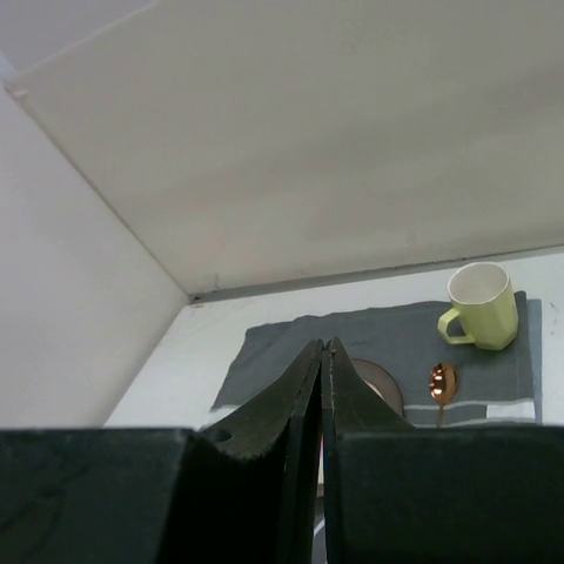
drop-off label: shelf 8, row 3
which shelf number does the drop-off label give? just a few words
shelf 8

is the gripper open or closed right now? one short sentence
the gripper is closed.

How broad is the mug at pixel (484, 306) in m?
0.093

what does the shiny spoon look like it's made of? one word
metal

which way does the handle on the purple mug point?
the mug is yellow-green, handle points left

